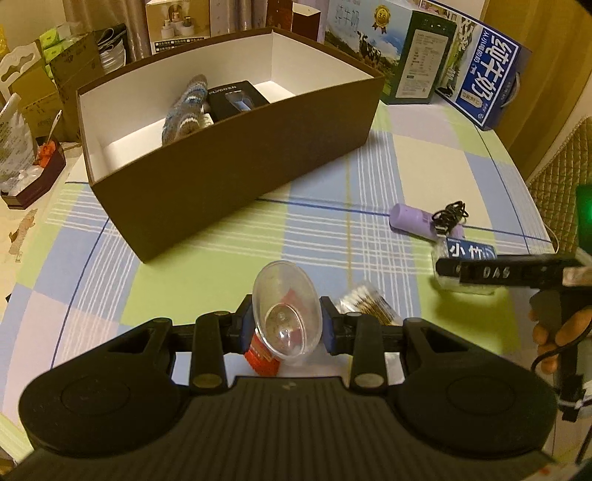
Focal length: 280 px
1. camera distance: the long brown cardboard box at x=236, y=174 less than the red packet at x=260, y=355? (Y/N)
N
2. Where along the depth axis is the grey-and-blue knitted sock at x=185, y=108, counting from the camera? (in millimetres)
303 mm
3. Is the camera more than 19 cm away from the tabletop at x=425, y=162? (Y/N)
Y
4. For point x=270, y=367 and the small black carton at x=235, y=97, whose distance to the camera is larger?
the small black carton at x=235, y=97
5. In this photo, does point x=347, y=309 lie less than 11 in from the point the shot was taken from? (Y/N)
Y
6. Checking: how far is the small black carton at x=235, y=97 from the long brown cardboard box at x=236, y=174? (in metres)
0.170 m
